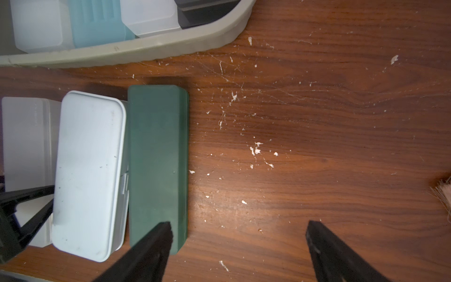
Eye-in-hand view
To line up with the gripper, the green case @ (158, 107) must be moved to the right in this image.
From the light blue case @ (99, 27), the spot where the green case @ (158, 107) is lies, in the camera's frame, 81 millimeters right, 96 millimeters down and 9 millimeters back.
